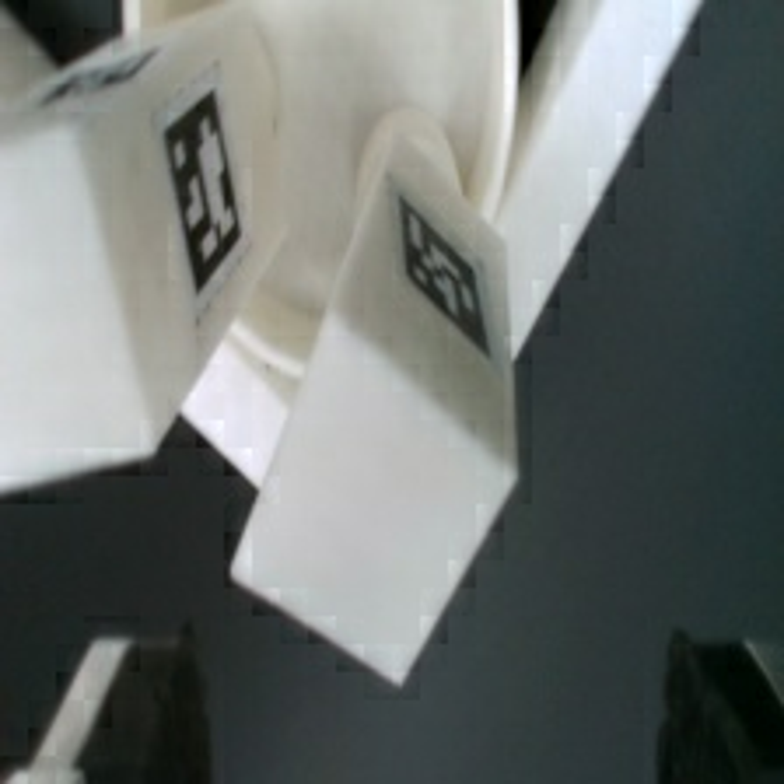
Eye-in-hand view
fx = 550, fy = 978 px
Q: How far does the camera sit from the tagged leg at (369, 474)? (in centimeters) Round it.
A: That's 9 cm.
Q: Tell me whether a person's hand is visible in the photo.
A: No, there is no person's hand in view.
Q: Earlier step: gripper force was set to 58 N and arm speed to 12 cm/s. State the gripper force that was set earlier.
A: 58 N
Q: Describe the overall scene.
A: Several white parts, some blocky and some curved, are clustered toward the top and left over a dark, plain surface. Black-and-white printed markers are stuck on some of them, and dark gripper fingers show at the bottom corners.
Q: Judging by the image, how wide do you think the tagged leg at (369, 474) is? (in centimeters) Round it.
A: I'd estimate 4 cm.
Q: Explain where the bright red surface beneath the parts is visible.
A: The surface beneath the parts isn't bright red; it is a dark bluish grey, visible along the right side and bottom.
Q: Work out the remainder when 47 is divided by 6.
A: The remainder is 5, because 6 times 7 is 42 and 47 minus 42 is 5.
